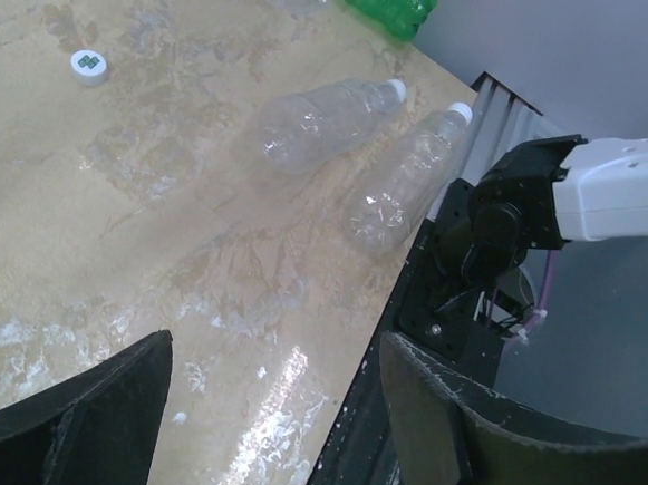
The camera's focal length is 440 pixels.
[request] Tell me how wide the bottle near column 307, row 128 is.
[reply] 57 millimeters
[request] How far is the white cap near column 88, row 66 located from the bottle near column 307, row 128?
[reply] 205 millimeters
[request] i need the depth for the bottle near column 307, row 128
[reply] 344 millimeters
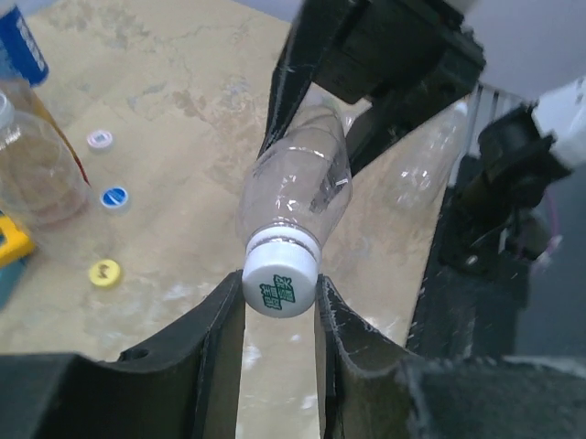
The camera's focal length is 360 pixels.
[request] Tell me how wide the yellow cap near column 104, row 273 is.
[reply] 31 millimeters
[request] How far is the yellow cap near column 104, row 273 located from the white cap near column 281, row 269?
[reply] 299 millimeters
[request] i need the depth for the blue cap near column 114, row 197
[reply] 400 millimeters
